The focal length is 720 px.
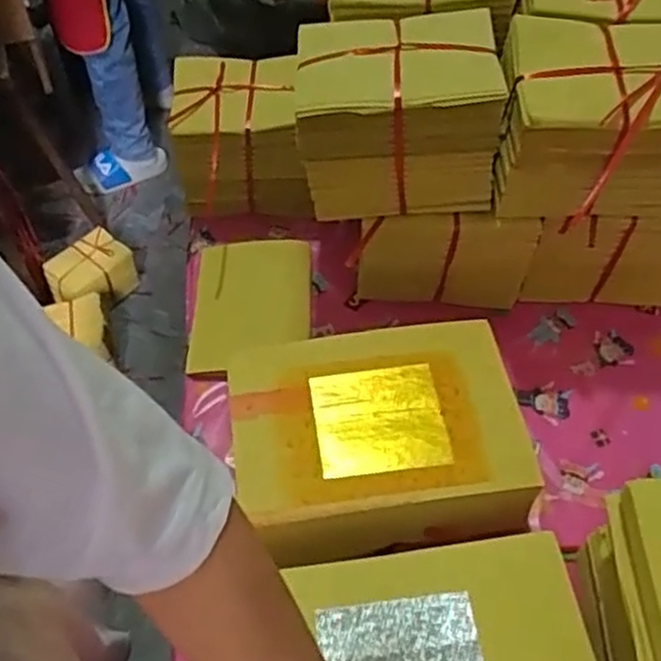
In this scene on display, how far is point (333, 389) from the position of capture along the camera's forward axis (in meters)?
0.598

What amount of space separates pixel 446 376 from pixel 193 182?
341 mm

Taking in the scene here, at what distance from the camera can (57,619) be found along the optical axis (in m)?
0.450

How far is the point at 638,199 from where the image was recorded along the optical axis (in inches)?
24.39

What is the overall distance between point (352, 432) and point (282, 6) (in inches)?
63.03

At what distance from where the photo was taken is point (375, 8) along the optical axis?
1.982 ft

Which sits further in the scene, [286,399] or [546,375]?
[546,375]

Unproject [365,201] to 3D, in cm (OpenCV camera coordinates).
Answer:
(3.0, -11.4, 62.8)

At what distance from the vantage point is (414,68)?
0.582 meters

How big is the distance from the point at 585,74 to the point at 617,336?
273 millimetres

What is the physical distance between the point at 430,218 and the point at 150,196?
4.330 ft

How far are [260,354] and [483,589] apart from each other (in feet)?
0.840

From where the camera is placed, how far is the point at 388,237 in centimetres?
66.7

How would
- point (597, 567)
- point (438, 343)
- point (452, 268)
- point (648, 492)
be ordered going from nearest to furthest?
1. point (648, 492)
2. point (597, 567)
3. point (438, 343)
4. point (452, 268)

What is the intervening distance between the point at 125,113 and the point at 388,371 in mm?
1365

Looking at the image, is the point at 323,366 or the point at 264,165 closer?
the point at 323,366

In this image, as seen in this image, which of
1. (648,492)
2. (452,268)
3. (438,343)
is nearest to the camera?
(648,492)

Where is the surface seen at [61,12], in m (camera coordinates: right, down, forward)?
(-0.603, -0.712, 1.575)

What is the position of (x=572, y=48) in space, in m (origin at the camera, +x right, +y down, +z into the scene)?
(0.196, -0.229, 0.575)

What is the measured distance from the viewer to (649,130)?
0.538 metres

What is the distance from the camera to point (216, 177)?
2.399ft

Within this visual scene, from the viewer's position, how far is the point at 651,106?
54.6 centimetres

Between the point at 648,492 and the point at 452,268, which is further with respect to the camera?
the point at 452,268
